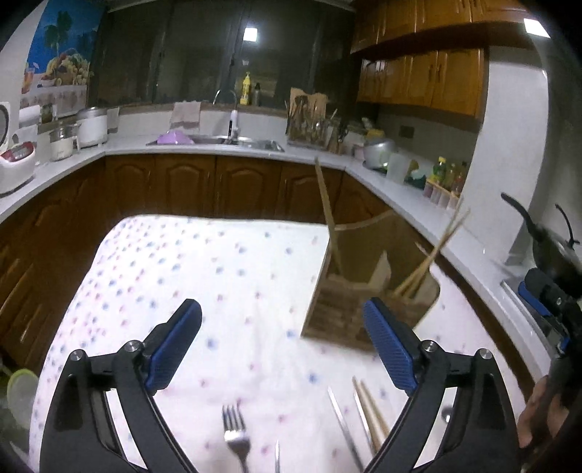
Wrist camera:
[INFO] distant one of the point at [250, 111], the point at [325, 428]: the point at [250, 111]
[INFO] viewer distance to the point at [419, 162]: 48.6 inches
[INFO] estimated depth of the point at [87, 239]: 35.2 inches
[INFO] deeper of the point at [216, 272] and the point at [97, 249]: the point at [97, 249]
